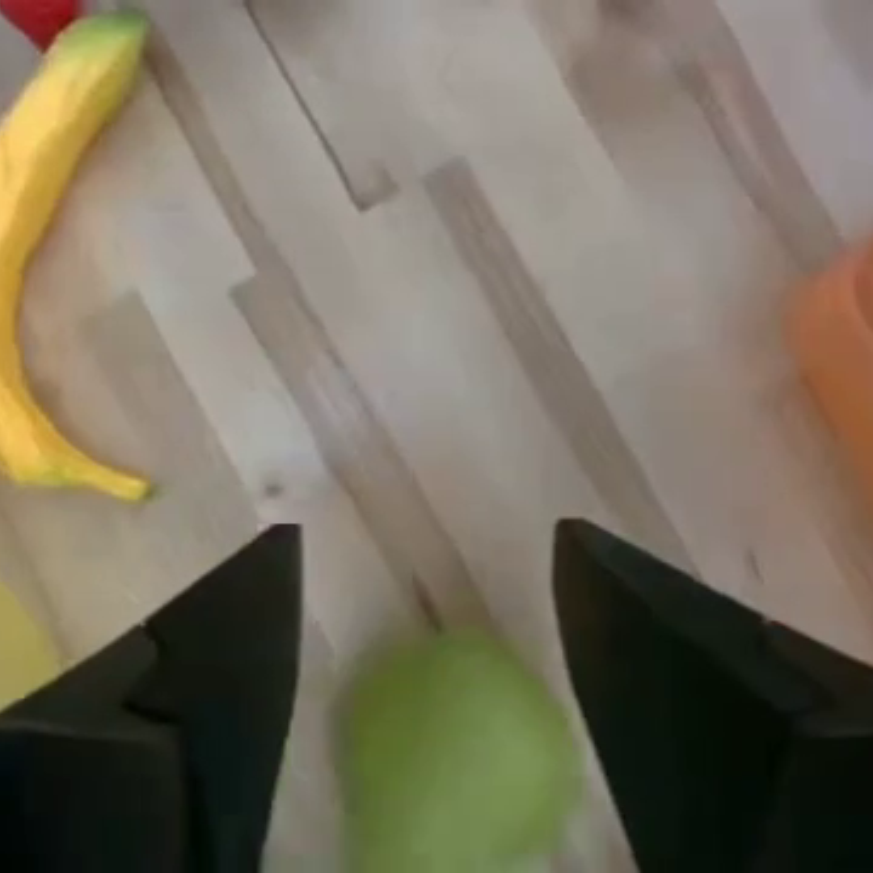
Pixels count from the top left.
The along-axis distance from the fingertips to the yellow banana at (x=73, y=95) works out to 202 millimetres.
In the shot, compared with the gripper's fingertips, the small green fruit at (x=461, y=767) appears lower.
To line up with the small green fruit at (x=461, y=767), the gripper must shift right.
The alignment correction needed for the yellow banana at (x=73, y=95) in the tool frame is 114 millimetres to the left and 69 millimetres up.
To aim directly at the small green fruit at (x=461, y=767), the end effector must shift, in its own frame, down.
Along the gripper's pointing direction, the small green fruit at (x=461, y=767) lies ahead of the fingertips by 121 millimetres.
